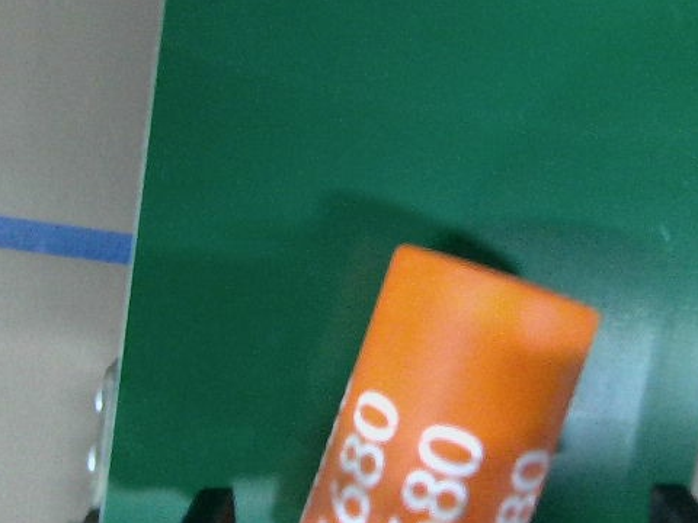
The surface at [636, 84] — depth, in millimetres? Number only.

161

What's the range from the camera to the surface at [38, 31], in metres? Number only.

0.213

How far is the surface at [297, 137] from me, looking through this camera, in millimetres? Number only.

154

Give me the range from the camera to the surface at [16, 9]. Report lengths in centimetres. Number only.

21.2

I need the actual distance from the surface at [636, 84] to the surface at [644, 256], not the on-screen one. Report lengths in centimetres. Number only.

4.3

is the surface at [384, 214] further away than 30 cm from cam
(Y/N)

N.

